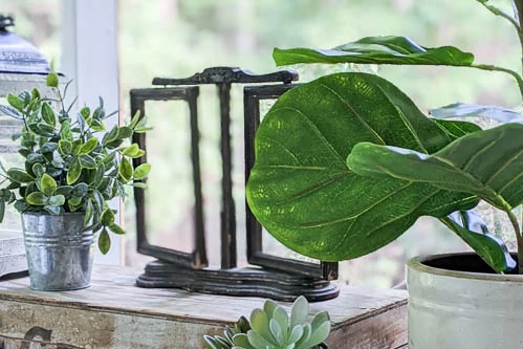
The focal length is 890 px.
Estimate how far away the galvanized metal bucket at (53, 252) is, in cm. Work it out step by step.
Edges: (58, 214), (57, 292)
Actual span ~ 10.1 cm
Span in pixels = sqrt((58 - 57)**2 + (292 - 214)**2) = 78 px
Depth = focal length * actual span / span in pixels = 890 * 10.1 / 78 = 115.2 cm
